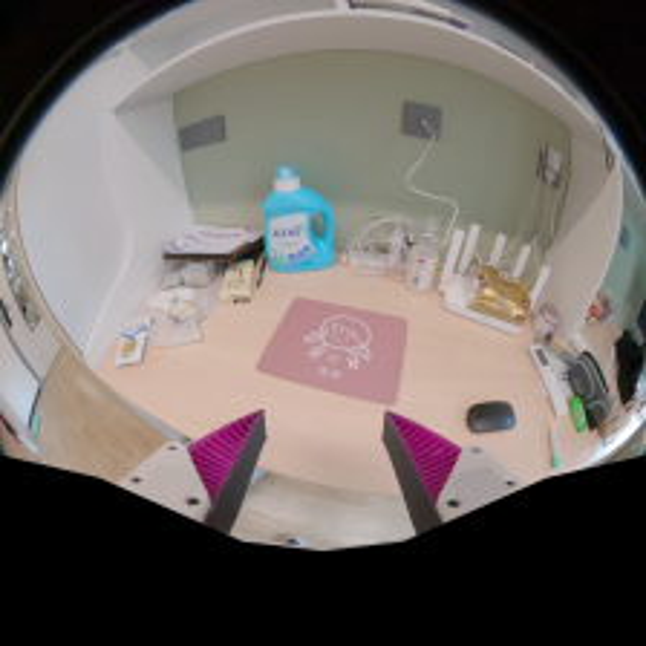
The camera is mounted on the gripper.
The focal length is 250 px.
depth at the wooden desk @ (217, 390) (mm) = 425
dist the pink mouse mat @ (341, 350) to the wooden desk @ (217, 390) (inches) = 9.7
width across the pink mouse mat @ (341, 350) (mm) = 263
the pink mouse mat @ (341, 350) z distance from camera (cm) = 48.2
